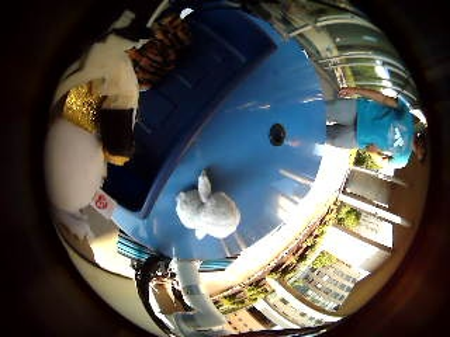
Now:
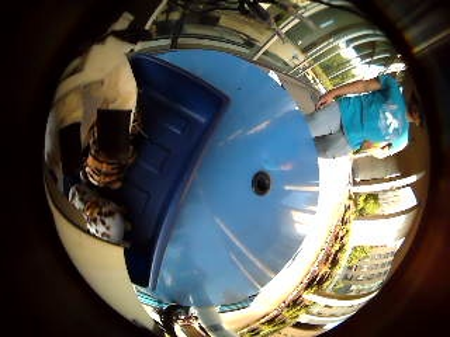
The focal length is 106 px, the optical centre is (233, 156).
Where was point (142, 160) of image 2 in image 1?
[179, 73]
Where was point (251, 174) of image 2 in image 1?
[270, 124]
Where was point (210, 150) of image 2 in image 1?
[242, 87]
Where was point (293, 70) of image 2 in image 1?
[323, 61]
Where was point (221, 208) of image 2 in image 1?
[239, 142]
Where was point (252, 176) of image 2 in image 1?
[271, 125]
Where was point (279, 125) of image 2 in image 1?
[302, 95]
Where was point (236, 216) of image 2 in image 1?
[249, 157]
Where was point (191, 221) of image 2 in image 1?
[209, 145]
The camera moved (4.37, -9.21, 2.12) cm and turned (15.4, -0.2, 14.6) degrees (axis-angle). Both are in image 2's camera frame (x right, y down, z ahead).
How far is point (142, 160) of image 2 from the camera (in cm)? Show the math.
Match in image 1: (179, 73)
Lens distortion: too large to triangulate
Depth ≈ 17.0 cm
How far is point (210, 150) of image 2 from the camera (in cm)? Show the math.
Match in image 1: (242, 87)
Lens distortion: too large to triangulate
Depth ≈ 25.0 cm
